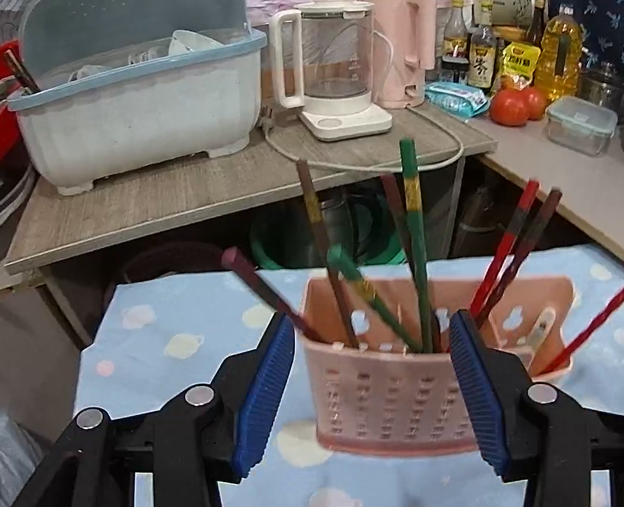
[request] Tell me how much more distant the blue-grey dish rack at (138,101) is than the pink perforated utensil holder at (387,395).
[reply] 9.3 inches
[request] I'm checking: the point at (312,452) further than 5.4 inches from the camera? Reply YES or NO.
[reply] YES
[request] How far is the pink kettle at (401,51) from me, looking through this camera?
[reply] 25.8 inches
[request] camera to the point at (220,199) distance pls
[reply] 19.9 inches
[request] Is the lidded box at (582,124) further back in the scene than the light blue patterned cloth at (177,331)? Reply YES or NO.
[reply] YES
